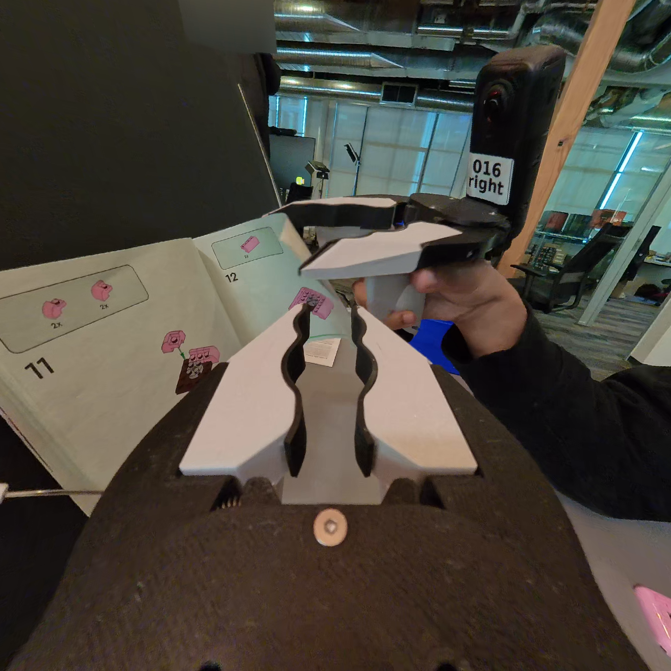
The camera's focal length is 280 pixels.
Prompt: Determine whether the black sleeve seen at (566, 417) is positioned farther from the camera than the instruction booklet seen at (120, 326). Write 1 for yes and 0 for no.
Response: 1

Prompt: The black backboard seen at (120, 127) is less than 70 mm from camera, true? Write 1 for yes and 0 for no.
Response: 0

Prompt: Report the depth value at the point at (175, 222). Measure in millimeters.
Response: 179

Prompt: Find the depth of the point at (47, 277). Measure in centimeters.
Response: 10.5

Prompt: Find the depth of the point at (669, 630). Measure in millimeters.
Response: 225

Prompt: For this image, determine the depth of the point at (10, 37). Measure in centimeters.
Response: 10.9

